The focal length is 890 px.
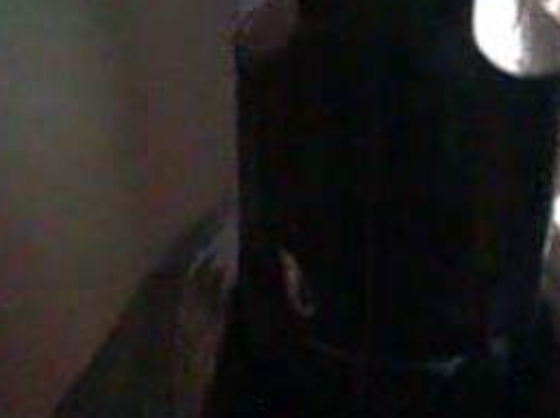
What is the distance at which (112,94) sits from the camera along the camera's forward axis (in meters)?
0.851

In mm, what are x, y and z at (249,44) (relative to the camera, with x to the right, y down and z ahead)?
(-2, -12, 62)

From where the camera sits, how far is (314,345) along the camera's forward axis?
0.066m

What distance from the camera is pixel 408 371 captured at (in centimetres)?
6.5

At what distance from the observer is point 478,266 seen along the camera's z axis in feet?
0.202

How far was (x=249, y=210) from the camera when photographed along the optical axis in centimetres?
6.5

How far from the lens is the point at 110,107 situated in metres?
0.851

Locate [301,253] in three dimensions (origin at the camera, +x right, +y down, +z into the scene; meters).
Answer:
(0.002, 0.003, 0.063)

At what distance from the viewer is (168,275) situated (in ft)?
0.225

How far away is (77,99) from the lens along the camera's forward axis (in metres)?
0.805

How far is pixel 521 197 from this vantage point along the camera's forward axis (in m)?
0.061
